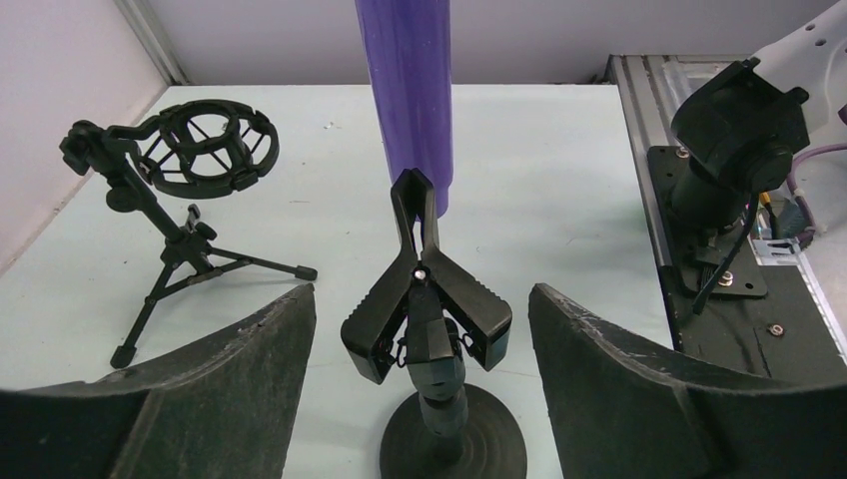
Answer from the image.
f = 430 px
Query: How far forward is the shock-mount stand seen at (95, 147), measured from the fingertips along where the gripper points, in mm? Roughly is fine.
Result: 162 mm.
Query: How far must the arm move sideways so the gripper is aligned with the shock-mount stand seen at (95, 147), in mm? Roughly is fine.
Result: Left 231 mm.
